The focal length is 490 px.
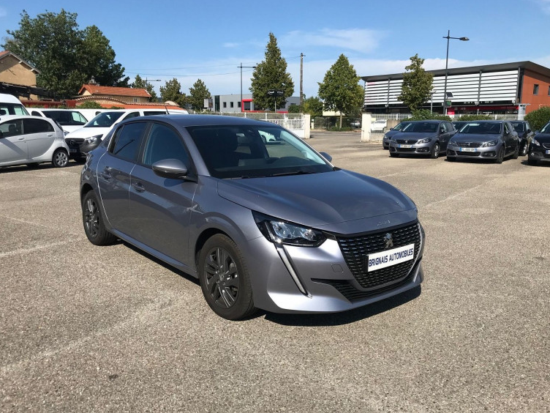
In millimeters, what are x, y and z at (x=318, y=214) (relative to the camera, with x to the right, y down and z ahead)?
(312, 55, 3526)

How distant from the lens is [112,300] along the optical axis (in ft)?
14.1

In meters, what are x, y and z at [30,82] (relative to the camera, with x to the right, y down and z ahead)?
(-28.65, -14.52, 57.96)

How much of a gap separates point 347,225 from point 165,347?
5.05 ft

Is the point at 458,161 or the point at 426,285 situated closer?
the point at 426,285

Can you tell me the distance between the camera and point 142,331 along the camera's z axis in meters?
3.71

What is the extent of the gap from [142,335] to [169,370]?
60 cm

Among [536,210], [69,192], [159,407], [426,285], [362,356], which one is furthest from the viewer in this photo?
[69,192]

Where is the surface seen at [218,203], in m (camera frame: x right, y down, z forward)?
(-0.44, -0.02, 3.80)

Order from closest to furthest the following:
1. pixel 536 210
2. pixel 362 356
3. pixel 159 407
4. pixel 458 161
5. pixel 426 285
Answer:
pixel 159 407
pixel 362 356
pixel 426 285
pixel 536 210
pixel 458 161

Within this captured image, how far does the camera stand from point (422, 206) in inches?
351

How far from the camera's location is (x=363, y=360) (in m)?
3.27

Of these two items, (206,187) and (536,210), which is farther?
(536,210)

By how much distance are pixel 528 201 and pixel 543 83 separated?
65.9m

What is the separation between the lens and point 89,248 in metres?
5.95

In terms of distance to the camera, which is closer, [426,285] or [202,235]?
[202,235]

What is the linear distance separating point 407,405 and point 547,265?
11.5 feet

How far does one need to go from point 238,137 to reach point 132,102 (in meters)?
73.4

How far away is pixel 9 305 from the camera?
4188mm

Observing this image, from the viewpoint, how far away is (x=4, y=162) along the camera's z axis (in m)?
13.9

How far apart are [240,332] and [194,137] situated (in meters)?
1.82

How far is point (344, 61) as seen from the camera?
61.0 m

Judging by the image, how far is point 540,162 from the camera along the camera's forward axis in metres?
17.3
